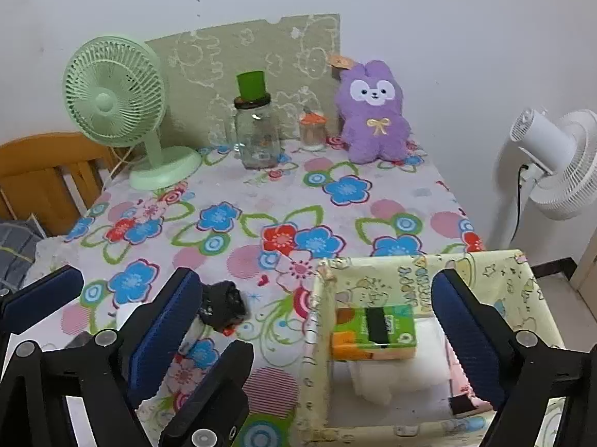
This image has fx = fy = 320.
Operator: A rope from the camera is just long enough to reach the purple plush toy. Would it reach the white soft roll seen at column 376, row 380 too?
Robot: yes
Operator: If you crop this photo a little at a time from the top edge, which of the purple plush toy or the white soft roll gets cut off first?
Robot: the purple plush toy
